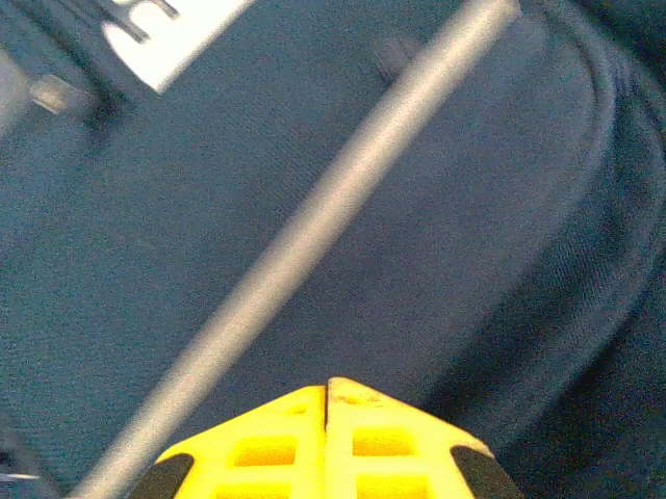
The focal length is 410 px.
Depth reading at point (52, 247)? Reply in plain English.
The depth is 6.8 inches.

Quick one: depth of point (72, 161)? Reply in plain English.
About 7.1 inches from the camera.

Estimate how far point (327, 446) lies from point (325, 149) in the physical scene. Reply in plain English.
The distance is about 3.9 inches.

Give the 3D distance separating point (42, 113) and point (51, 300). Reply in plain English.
It comes to 3.8 inches.

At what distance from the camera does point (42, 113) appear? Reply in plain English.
Estimated at 7.7 inches.

